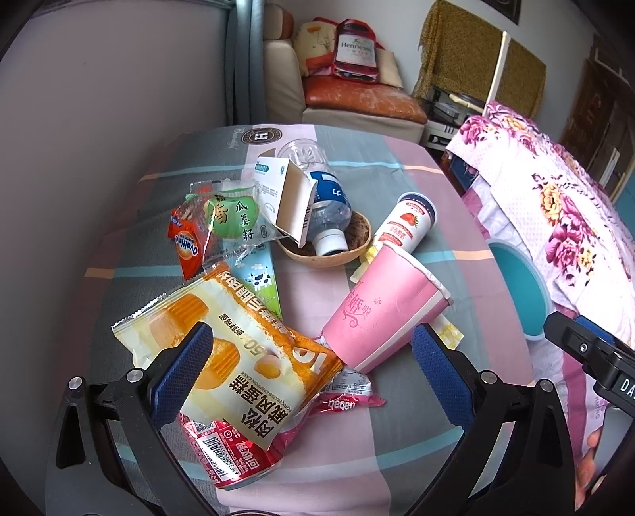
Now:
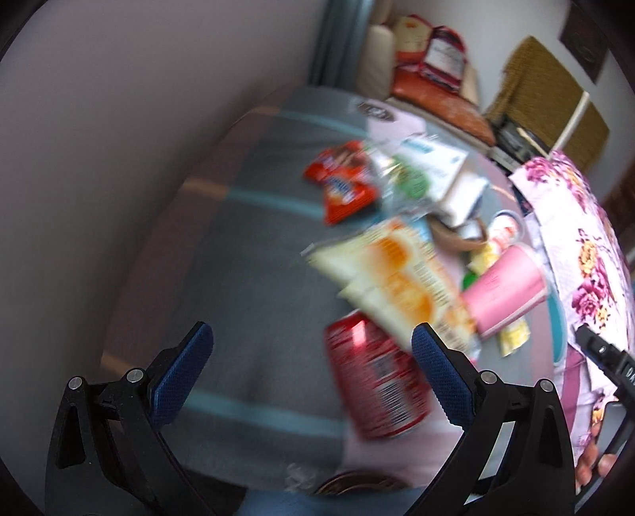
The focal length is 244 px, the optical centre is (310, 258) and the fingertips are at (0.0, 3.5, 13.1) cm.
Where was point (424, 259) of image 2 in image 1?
[237, 303]
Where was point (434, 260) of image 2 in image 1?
[251, 302]
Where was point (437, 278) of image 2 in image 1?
[252, 323]
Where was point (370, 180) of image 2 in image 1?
[206, 227]
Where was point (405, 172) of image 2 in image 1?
[224, 210]
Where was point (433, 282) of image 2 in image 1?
[245, 329]
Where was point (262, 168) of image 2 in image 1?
[139, 240]
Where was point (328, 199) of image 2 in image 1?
[180, 257]
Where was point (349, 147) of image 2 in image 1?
[197, 196]
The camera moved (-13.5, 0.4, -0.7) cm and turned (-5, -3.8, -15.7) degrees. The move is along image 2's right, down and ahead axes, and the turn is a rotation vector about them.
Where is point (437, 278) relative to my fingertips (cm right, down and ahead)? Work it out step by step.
Match in image 1: (252, 323)
Lens distortion: too large to triangulate
Depth by eye: about 16.8 cm
Right of the camera: about 9.7 cm
Down from the camera: about 1.5 cm
Offset = (right, down, depth) - fingertips = (9.7, 1.5, 16.8) - (0.0, 3.5, 13.1) = (9.7, -2.0, 3.7) cm
Between the fingers? no
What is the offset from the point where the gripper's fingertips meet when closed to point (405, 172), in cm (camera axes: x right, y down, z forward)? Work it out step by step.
Match in image 1: (224, 210)
Lens distortion: too large to triangulate
Depth by eye: about 21.0 cm
Right of the camera: about 9.0 cm
Down from the camera: about -8.2 cm
Offset = (right, down, depth) - fingertips = (9.0, -8.2, 21.0) - (0.0, 3.5, 13.1) = (9.0, -11.7, 7.9) cm
Between the fingers? no
